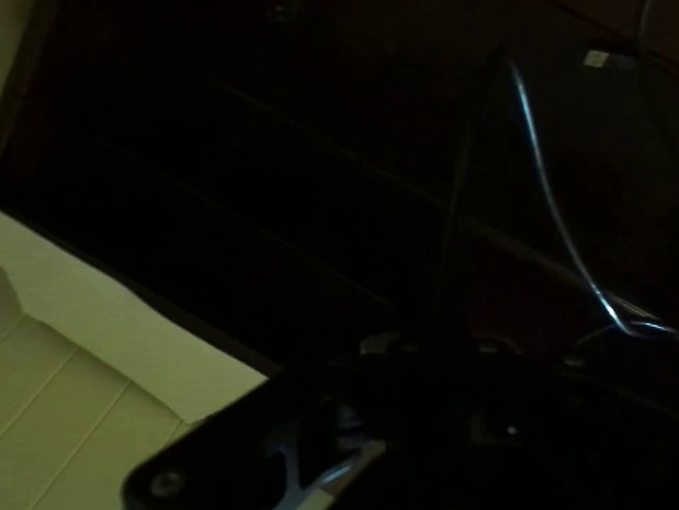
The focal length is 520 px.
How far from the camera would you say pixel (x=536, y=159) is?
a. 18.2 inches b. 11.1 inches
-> a.
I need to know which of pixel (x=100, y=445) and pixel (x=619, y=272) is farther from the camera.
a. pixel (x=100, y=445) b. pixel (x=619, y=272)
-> a.
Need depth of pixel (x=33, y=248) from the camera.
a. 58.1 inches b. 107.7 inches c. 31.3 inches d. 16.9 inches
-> d.
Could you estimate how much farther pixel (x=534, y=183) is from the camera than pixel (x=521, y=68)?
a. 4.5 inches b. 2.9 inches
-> b.
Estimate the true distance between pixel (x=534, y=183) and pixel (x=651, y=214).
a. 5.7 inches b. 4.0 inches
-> b.
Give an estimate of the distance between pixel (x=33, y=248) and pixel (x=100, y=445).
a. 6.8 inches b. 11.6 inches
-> b.
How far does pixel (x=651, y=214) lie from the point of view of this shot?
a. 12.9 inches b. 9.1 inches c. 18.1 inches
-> c.
